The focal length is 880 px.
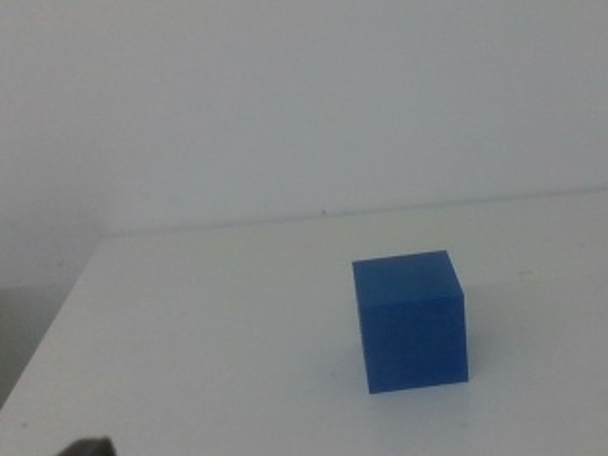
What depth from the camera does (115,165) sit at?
637mm

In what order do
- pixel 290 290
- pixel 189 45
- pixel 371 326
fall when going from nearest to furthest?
1. pixel 371 326
2. pixel 290 290
3. pixel 189 45

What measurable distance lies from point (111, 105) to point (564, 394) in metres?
0.365

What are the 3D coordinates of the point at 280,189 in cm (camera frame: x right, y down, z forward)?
(-1.7, -2.8, 63.9)

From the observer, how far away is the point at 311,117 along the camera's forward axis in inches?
24.26

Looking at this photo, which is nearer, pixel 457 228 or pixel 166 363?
pixel 166 363

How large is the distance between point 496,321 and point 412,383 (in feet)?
0.255

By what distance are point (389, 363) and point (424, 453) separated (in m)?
0.051

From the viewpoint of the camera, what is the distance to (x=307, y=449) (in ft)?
1.341

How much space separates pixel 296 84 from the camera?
0.607 metres

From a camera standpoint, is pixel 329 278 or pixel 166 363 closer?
pixel 166 363

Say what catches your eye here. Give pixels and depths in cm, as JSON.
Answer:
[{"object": "blue cube", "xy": [410, 321], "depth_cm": 41.4}]

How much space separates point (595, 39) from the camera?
0.588m

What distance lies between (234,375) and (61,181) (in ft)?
0.799

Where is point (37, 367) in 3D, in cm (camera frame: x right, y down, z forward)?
(-15.0, 8.0, 50.9)

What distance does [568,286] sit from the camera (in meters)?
0.512

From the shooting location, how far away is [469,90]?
604mm

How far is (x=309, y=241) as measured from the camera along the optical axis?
2.018 feet
